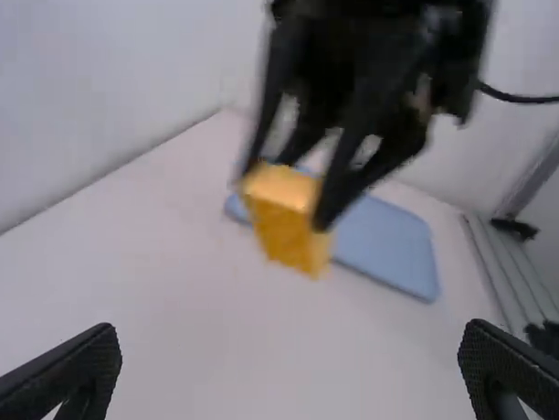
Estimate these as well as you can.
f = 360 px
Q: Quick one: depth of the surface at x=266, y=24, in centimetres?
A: About 83.4 centimetres
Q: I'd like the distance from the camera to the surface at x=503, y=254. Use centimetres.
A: About 73.1 centimetres
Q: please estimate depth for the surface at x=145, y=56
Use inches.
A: About 22.7 inches
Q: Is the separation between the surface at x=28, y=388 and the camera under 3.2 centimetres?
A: No
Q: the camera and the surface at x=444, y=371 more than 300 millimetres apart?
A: Yes
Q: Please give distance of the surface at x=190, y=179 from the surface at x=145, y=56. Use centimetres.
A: About 21.0 centimetres
